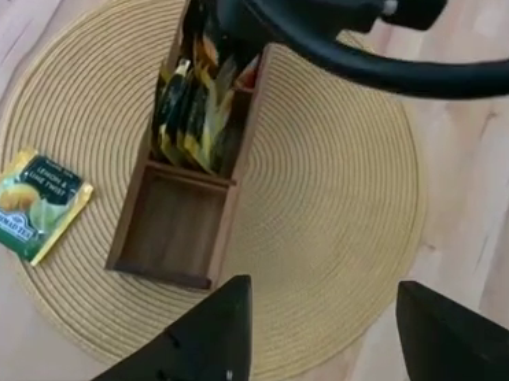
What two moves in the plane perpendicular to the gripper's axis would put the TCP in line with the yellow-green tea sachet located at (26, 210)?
left by 218 millimeters, down by 55 millimeters
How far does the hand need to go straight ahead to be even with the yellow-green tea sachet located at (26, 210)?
around 230 millimeters
